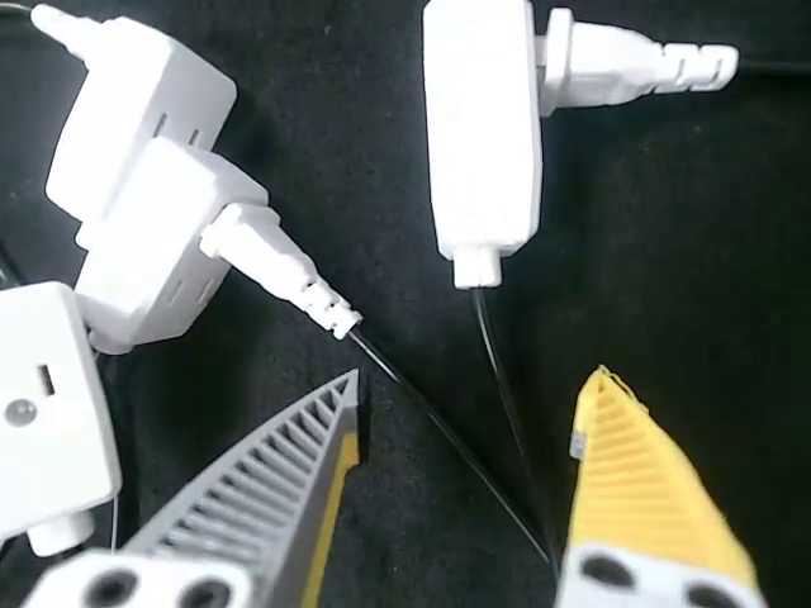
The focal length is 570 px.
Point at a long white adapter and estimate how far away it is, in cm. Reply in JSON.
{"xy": [60, 469], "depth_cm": 11.9}
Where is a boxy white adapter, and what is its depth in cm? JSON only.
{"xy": [497, 76], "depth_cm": 10.5}
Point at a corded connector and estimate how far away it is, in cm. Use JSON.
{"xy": [147, 88], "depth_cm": 13.3}
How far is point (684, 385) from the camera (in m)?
0.121
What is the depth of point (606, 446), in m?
0.100
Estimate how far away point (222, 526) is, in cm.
8.2
